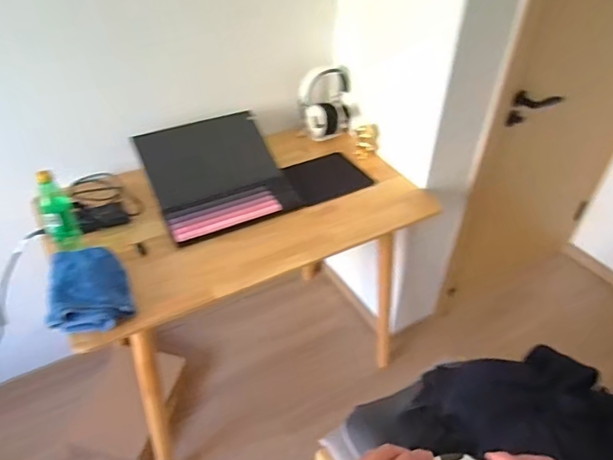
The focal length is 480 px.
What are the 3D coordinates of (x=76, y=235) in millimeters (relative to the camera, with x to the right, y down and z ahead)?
(-553, 14, 1160)

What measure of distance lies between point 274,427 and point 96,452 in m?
0.693

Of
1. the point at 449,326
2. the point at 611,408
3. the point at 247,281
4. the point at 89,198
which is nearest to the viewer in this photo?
the point at 611,408

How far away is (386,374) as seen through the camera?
82.14 inches

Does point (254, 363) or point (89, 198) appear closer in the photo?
point (89, 198)

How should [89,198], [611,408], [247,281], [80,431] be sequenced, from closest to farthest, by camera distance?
1. [611,408]
2. [247,281]
3. [89,198]
4. [80,431]

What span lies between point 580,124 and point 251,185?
137.9cm

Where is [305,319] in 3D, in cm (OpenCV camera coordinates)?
(-0.5, 39.4, 212.3)

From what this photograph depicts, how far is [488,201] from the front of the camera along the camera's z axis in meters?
1.795

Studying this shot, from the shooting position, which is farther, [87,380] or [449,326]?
[449,326]

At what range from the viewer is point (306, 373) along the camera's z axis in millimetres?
2091

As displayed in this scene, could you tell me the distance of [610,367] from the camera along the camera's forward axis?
6.536ft

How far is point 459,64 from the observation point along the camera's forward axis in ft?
4.096

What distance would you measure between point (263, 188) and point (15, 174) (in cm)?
111.4

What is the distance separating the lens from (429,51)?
1.292 m

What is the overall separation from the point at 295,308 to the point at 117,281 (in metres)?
1.129

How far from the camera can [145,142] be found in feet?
4.387

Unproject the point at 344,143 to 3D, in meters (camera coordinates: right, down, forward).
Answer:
(0.128, -0.292, 1.627)

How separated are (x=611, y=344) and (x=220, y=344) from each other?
1644 millimetres

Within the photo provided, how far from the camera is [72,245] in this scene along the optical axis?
1.186m

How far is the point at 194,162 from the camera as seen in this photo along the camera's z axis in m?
1.383

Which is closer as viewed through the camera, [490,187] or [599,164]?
[490,187]

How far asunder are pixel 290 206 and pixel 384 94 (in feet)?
1.526
